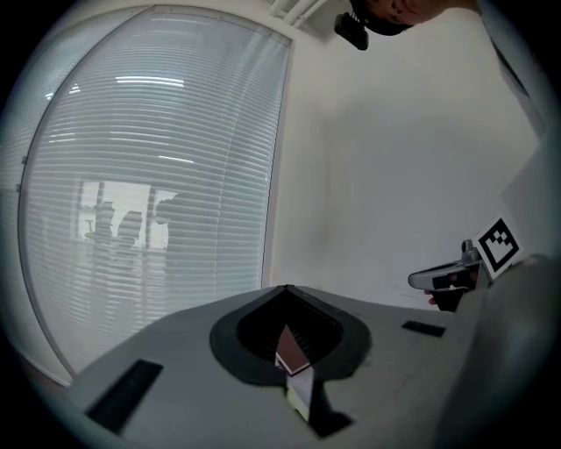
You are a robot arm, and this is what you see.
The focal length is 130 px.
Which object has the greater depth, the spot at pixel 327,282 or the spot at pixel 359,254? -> The spot at pixel 327,282.
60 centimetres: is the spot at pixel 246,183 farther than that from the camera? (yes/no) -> No.
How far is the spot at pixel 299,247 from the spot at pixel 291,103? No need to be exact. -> About 63 centimetres.
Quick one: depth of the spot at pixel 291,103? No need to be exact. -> About 47 centimetres.
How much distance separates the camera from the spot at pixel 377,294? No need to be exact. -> About 37 centimetres.
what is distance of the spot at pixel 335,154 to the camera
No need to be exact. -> About 57 centimetres.
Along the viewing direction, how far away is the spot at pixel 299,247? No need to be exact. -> About 51 centimetres.
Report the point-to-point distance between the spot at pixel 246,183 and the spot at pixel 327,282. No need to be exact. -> About 53 centimetres.
